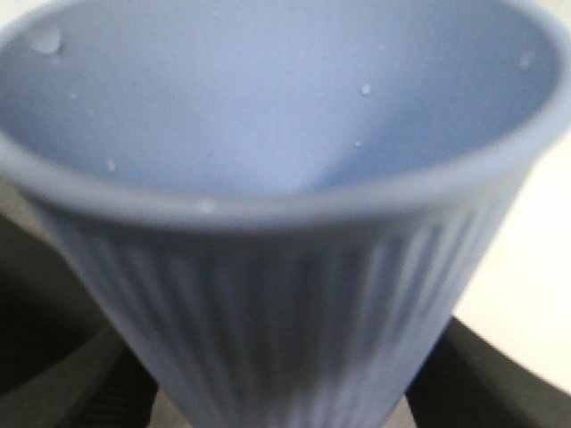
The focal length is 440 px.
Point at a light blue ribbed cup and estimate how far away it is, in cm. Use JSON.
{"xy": [277, 183], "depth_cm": 12.2}
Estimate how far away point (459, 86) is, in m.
0.082
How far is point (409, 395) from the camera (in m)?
0.079
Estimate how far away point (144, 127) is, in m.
0.095
